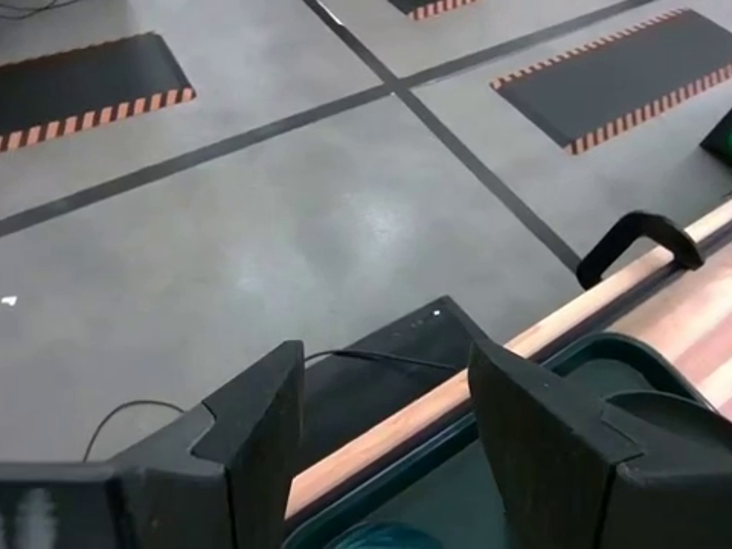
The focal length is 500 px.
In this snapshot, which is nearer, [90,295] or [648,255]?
[648,255]

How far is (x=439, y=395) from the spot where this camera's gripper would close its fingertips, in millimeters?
387

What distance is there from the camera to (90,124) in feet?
5.76

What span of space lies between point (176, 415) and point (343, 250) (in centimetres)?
69.4

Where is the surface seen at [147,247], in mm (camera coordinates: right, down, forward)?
(-678, -82, 1501)

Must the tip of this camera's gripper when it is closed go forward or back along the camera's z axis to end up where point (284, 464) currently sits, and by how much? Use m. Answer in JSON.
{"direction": "back", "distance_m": 0.027}

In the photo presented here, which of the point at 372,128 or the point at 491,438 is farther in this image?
the point at 372,128

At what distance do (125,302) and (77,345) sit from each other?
17.0cm

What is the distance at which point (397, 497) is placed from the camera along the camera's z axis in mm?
431

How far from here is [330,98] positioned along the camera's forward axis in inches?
78.96

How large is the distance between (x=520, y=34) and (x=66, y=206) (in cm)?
221.2

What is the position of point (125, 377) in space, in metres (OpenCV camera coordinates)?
(-0.631, 0.271, 1.267)

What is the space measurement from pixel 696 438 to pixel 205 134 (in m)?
1.74

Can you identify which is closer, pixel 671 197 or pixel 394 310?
pixel 394 310

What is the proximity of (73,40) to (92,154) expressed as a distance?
70.6cm

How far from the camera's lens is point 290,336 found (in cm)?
139.3

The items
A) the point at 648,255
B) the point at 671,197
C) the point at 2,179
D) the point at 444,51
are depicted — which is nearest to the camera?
the point at 648,255

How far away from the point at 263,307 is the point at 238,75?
110.1 cm

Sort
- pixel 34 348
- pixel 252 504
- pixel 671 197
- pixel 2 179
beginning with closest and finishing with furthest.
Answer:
pixel 252 504 < pixel 34 348 < pixel 2 179 < pixel 671 197

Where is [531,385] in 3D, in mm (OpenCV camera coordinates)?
(27, 18, 83)

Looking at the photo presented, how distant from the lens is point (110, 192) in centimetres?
160.1

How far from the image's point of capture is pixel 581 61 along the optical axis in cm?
242.2

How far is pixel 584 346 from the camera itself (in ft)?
1.69

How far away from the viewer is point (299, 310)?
144.5 centimetres

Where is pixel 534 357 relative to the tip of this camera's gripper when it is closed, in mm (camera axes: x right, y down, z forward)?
(164, 64, 395)

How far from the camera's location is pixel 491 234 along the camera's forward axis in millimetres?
1702

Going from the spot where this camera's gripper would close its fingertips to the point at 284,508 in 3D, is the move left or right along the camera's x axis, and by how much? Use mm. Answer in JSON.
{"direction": "left", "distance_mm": 21}
